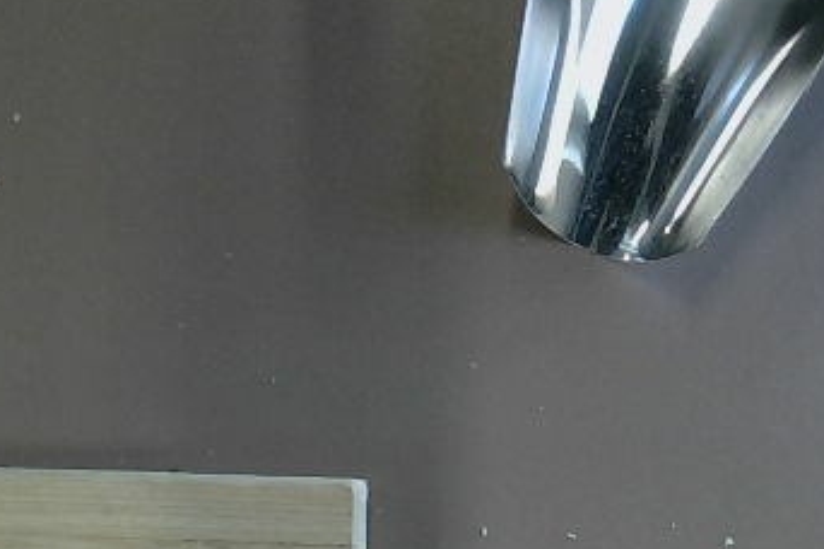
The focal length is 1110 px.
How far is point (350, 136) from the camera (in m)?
0.369
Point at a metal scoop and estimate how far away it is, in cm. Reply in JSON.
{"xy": [690, 42], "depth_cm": 33.8}
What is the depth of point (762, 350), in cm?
36.5
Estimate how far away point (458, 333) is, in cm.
36.9
